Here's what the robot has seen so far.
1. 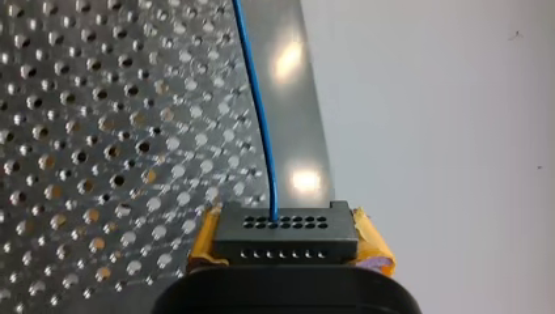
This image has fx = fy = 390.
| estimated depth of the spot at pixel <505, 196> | 36.5cm |
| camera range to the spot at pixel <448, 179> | 34.8cm |
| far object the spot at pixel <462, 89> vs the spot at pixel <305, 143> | the spot at pixel <462, 89> |
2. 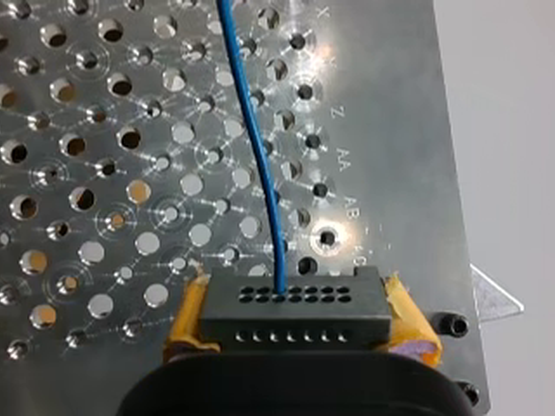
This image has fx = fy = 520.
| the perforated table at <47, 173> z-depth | 19.2cm |
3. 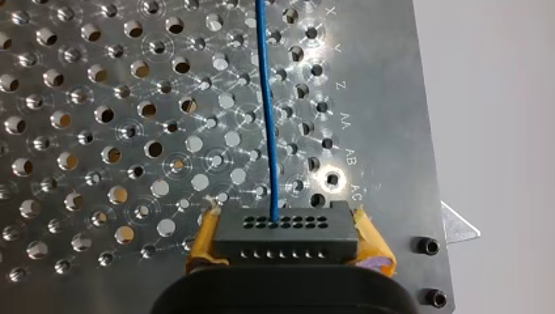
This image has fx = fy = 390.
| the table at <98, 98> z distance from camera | 19.4cm |
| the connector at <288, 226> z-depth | 11.0cm |
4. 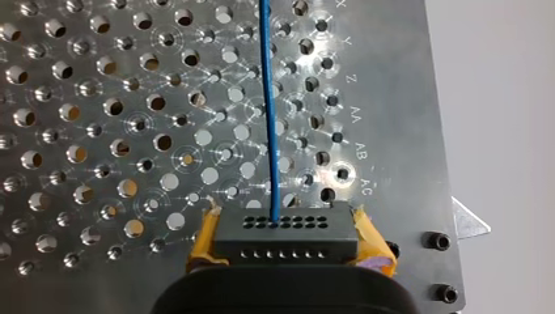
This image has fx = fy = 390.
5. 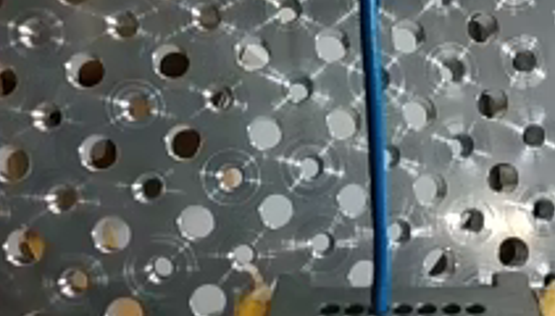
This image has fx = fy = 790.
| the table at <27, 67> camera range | 20.2cm |
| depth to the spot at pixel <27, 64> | 20.2cm |
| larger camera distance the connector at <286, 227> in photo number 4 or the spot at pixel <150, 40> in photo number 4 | the spot at pixel <150, 40> in photo number 4 |
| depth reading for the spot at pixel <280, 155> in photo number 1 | 29.3cm |
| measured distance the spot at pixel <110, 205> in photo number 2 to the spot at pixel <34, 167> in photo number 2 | 2.9cm |
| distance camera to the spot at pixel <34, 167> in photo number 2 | 19.1cm |
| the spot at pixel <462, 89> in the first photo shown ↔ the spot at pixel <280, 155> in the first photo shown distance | 18.0cm |
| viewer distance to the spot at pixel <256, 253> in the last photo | 20.1cm |
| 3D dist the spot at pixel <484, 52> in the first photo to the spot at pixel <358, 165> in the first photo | 15.9cm |
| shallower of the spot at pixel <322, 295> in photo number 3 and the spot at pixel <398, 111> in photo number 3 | the spot at pixel <322, 295> in photo number 3 |
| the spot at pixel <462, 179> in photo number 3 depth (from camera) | 24.9cm |
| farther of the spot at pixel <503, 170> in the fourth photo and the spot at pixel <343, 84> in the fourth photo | the spot at pixel <503, 170> in the fourth photo |
